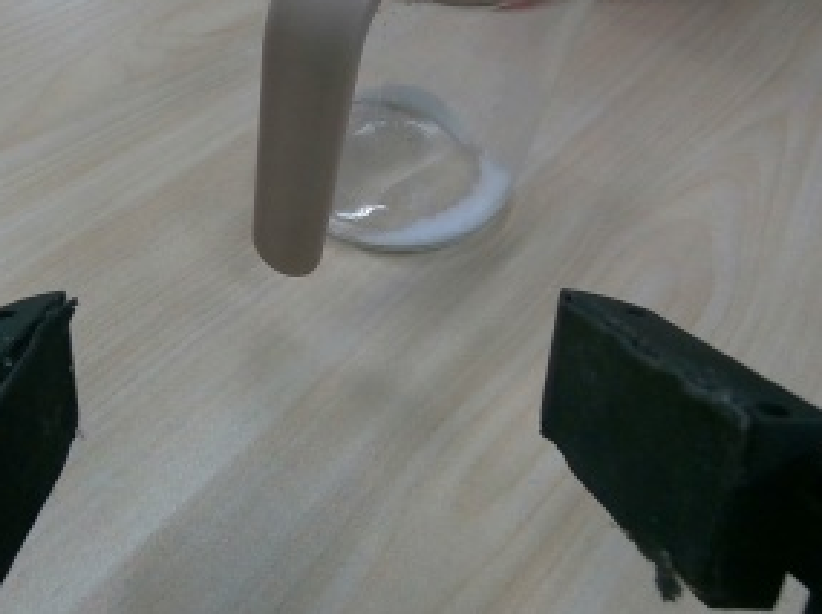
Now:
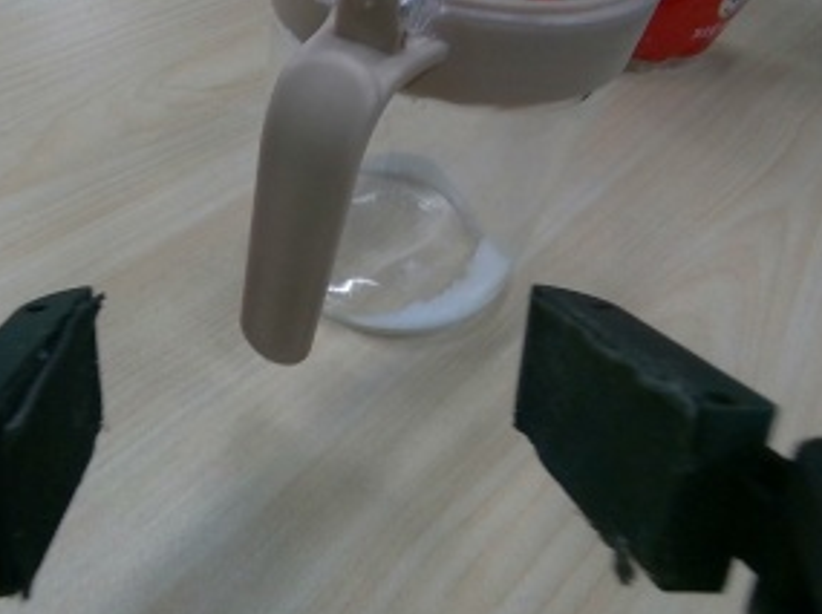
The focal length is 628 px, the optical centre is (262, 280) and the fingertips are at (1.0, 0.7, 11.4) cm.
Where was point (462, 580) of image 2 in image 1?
[480, 465]
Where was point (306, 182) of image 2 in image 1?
[309, 84]
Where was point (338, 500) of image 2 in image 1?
[355, 402]
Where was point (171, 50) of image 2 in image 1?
out of view
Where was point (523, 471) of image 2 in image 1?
[532, 369]
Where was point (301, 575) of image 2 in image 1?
[323, 470]
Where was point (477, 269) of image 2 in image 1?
[479, 186]
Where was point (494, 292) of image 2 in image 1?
[497, 206]
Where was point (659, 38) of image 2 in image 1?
out of view
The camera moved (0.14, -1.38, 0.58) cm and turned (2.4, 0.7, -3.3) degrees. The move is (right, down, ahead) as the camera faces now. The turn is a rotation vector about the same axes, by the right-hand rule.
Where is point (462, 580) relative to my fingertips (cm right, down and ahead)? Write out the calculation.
Same point in image 1: (480, 465)
Lens distortion: small
Corrected for the turn = (480, 465) rotated by (-2.4, -0.7, 3.3) degrees = (463, 505)
Disparity in y = 505 − 580 = -75 px
Pixels from centre = 505 − 280 = 225 px
Depth = (focal length × move down − pixels from centre × move ahead) / disparity = (628 × (-1.38) − 225 × 0.58) / (-75) = (-866.64 − 130.5) / (-75) = -997.14 / (-75) = 13.3 cm
Right of the camera = (x − centre x) × depth / focal length = (462 − 262) × 13.3 / 628 = 4.2 cm
Down from the camera = (y − centre y) × depth / focal length = (580 − 280) × 13.3 / 628 = 6.4 cm
Offset = (right, down, depth) − fingertips = (4.2, 6.4, 13.3) − (1.0, 0.7, 11.4) = (3.2, 5.7, 1.9) cm
Would closing now pinch that exact spot? no
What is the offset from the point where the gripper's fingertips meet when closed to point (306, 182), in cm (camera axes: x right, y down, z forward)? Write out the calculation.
Same point in image 1: (309, 84)
Lens distortion: small
Corrected for the turn = (309, 84) rotated by (-2.4, -0.7, 3.3) degrees = (311, 115)
Disparity in y = 115 − 182 = -67 px
Pixels from centre = 115 − 280 = -165 px
Depth = (focal length × move down − pixels from centre × move ahead) / disparity = (628 × (-1.38) − (-165) × 0.58) / (-67) = (-866.64 − (-95.7)) / (-67) = -770.94 / (-67) = 11.5 cm
Right of the camera = (x − centre x) × depth / focal length = (306 − 262) × 11.5 / 628 = 0.8 cm
Down from the camera = (y − centre y) × depth / focal length = (182 − 280) × 11.5 / 628 = -1.8 cm
Offset = (right, down, depth) − fingertips = (0.8, -1.8, 11.5) − (1.0, 0.7, 11.4) = (-0.2, -2.5, 0.1) cm
Would closing now pinch that exact spot? no
